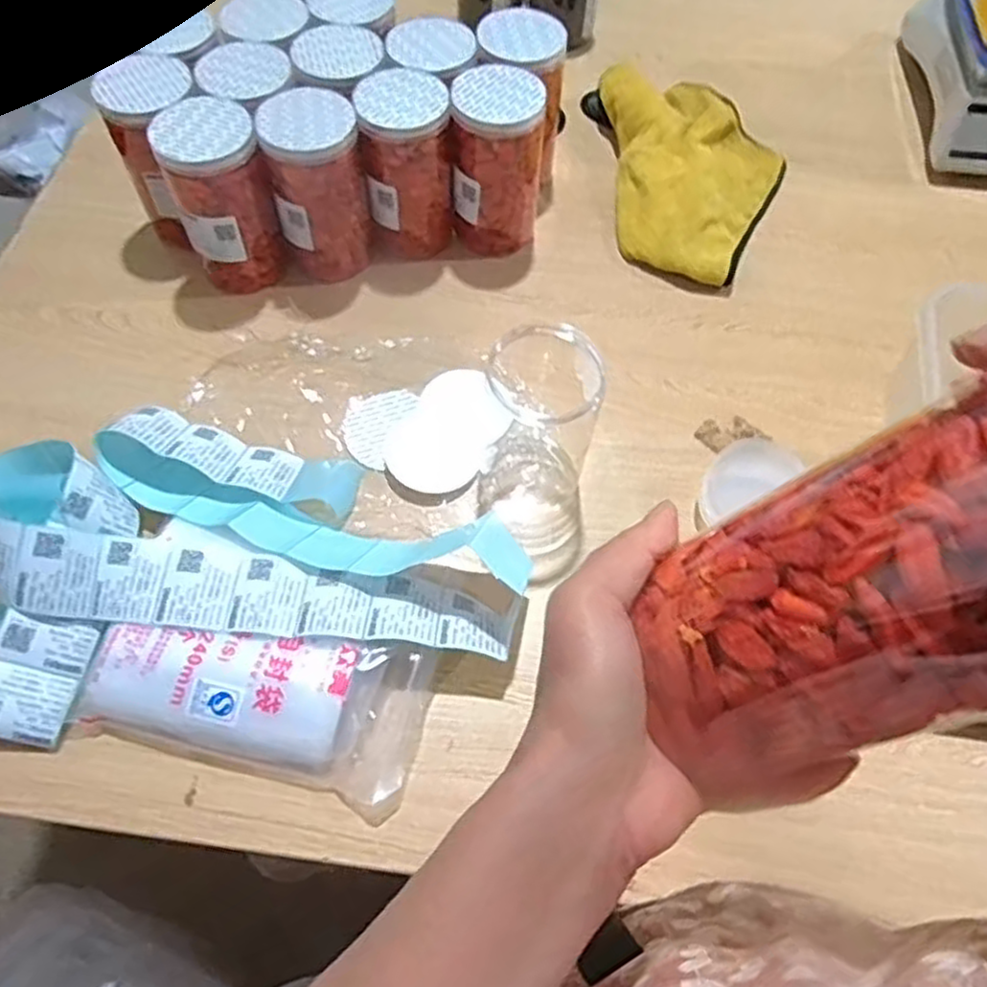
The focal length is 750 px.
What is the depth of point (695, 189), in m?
0.79
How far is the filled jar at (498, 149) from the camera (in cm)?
72.1
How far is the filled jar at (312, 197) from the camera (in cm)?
68.8
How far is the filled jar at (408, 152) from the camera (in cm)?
71.1
